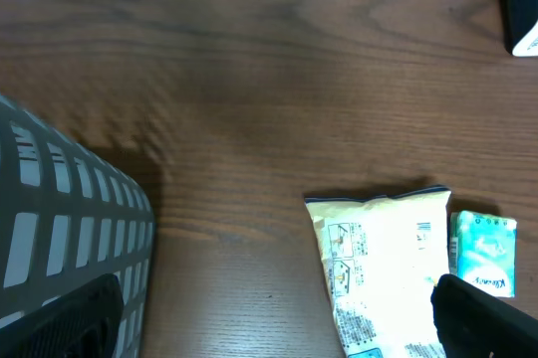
Q: What's the left-right separation from the fingertips to the teal packet? Answer in a sentence.
A: With respect to the gripper tips, the lateral displacement of the teal packet is 19.4 cm right.
Q: Along the approach direction, how far is the teal packet past the fingertips? Answer in a sentence.
A: Ignoring sideways offset, the teal packet is ahead of the fingertips along the approach axis by 17.4 cm.
